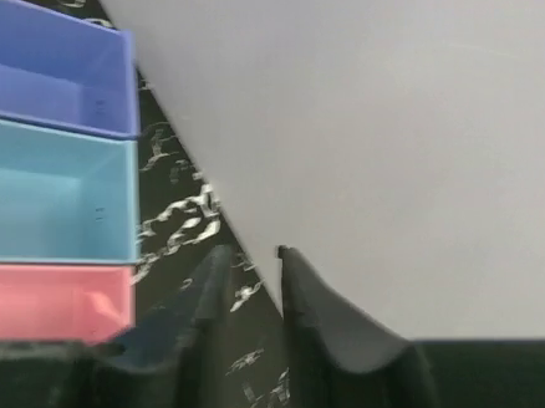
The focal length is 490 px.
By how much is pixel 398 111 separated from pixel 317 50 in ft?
0.206

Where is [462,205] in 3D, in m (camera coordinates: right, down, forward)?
(0.114, 0.001, 0.295)

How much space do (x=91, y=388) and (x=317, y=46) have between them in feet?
0.954

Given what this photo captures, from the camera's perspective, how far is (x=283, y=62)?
0.320 m

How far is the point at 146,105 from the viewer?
0.396 metres

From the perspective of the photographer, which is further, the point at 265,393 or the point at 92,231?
the point at 265,393

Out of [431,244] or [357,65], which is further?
[431,244]

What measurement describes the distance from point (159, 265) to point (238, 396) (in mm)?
125

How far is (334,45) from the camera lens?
29.4 cm

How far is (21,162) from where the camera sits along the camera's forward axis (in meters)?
0.299

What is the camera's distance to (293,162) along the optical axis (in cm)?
35.6

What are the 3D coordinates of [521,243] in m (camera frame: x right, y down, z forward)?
(0.144, 0.023, 0.285)

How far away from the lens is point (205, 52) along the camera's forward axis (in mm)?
354

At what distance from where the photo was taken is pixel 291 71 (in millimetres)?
320

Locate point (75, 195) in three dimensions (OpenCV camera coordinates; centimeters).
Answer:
(-13.6, -0.6, 33.3)

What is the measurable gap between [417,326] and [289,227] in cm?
12.1

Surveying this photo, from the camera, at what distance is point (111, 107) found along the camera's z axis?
316 millimetres

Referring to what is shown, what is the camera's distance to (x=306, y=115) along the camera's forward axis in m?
0.329

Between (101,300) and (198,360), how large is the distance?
0.259m

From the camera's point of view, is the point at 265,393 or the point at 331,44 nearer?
the point at 331,44

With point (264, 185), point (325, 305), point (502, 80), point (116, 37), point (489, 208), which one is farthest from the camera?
point (264, 185)

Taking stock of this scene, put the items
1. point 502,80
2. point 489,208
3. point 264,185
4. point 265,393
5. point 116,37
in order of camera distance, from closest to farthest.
1. point 502,80
2. point 489,208
3. point 116,37
4. point 264,185
5. point 265,393

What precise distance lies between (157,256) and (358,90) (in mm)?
194
